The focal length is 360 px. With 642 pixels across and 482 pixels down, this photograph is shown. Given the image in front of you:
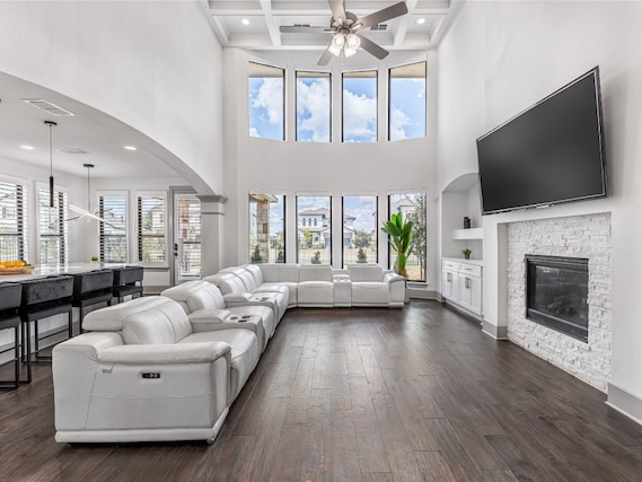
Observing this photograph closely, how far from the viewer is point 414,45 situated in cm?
794

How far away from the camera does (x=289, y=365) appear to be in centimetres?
392

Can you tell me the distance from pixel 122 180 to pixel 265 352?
725cm

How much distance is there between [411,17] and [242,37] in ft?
11.9

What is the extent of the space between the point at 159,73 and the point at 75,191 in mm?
5600

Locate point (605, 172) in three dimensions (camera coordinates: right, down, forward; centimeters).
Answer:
(230, -56, 290)

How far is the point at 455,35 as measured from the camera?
6.83 m

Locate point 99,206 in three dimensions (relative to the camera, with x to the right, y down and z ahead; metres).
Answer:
(-5.67, -0.90, 9.29)

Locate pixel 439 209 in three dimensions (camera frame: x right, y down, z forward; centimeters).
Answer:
(263, -70, 796)

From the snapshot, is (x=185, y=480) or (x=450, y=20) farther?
(x=450, y=20)

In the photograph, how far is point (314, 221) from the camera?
8814mm

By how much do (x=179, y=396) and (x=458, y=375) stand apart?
2.64 m

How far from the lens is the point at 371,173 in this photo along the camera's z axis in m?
8.57

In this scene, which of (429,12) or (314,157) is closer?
(429,12)

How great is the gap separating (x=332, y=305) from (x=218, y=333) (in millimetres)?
3830

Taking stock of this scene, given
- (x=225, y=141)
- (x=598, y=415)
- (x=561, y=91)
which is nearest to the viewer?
(x=598, y=415)

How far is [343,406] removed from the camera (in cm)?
294

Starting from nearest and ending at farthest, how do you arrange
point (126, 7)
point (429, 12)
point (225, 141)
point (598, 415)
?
point (598, 415), point (126, 7), point (429, 12), point (225, 141)

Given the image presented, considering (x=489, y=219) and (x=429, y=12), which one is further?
(x=429, y=12)

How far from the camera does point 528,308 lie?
4.43 m

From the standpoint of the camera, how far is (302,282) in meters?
7.42

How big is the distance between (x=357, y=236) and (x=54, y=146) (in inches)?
245

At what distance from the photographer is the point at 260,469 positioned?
7.06ft
